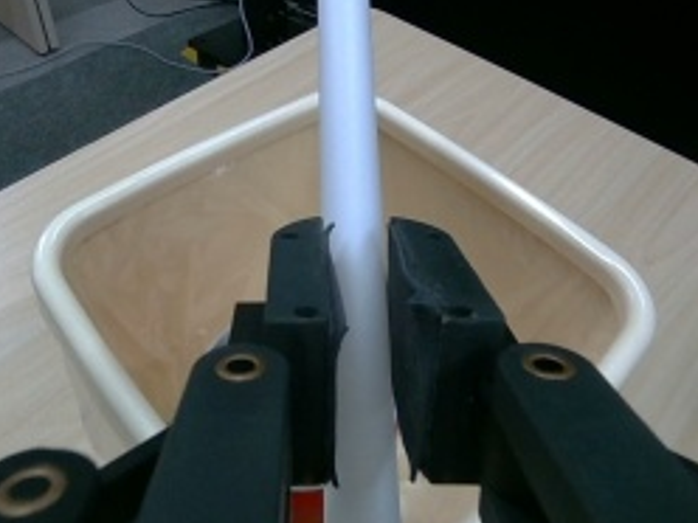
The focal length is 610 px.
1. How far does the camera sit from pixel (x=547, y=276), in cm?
23.4 centimeters
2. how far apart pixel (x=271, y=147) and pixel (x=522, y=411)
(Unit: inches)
7.7 inches
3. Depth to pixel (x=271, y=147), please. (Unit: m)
0.245 meters
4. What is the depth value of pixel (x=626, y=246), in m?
0.420 meters
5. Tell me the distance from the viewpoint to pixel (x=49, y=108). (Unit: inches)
54.7 inches
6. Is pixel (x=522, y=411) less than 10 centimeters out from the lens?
yes
